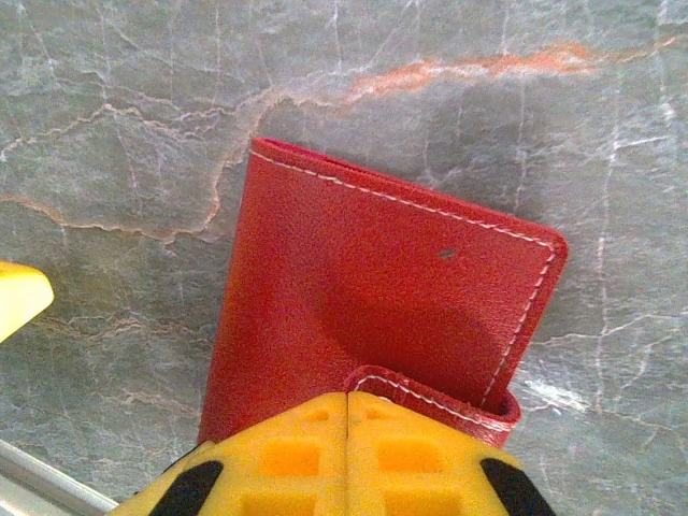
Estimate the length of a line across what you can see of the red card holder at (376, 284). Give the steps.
Real size ≈ 7.4 cm
Edges: (226, 288), (527, 344)
Apparent size = sqrt((527 - 226)^2 + (344 - 288)^2) = 306 px
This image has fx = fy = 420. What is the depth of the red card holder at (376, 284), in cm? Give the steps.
Distance = focal length * real size / apparent size = 420 * 7.4 / 306 = 10.2 cm
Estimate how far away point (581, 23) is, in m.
0.086
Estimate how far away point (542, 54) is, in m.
0.090
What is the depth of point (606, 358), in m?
0.101
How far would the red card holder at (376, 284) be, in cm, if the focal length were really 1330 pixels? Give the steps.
Distance = focal length * real size / apparent size = 1330 * 7.4 / 306 = 32.2 cm
